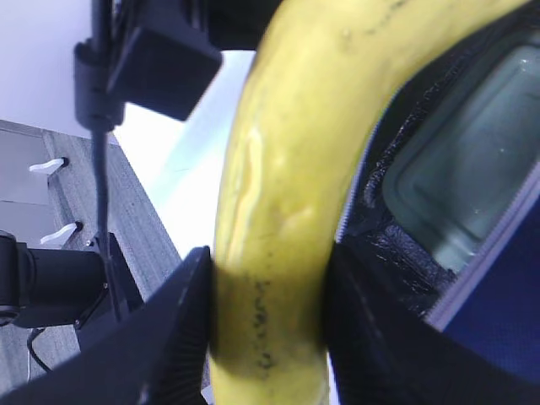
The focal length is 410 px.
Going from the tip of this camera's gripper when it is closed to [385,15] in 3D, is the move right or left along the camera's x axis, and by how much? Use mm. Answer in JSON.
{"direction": "right", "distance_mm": 24}

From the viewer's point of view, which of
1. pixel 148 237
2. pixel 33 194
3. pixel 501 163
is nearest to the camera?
pixel 501 163

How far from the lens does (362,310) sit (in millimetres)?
83

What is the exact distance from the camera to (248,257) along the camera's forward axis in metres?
0.095

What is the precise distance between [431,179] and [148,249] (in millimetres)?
1739

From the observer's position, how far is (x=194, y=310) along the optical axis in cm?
9.0

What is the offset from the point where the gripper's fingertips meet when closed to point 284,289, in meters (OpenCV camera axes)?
(0.004, -0.002, -0.025)

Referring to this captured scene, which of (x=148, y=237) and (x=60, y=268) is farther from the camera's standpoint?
(x=148, y=237)

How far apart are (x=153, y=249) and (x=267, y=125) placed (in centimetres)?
184.7

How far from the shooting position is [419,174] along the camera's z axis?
28.0cm

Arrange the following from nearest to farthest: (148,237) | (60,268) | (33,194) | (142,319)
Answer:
(142,319) < (60,268) < (148,237) < (33,194)

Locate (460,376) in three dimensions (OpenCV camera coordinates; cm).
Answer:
(2.8, 2.8, 6.2)

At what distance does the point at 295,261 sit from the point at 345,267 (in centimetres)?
1.4

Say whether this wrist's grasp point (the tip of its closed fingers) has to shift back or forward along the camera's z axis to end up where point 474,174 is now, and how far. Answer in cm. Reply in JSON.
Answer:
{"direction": "forward", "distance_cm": 13.4}

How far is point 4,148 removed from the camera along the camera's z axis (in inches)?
98.41

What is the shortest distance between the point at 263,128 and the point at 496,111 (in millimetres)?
217

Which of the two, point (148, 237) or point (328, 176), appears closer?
point (328, 176)

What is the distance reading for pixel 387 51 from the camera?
8.6cm

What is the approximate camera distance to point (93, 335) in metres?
0.524

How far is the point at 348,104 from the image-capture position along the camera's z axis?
88mm

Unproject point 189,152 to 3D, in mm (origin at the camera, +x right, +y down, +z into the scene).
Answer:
(-106, -45, 534)

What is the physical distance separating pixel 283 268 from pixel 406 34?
57mm

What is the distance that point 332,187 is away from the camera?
9.5 centimetres

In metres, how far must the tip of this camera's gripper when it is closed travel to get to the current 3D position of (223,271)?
0.025

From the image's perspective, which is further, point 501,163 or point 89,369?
point 501,163

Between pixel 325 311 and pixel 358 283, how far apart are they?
0.023 metres

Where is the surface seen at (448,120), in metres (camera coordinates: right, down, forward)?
(0.116, -0.044, 0.273)
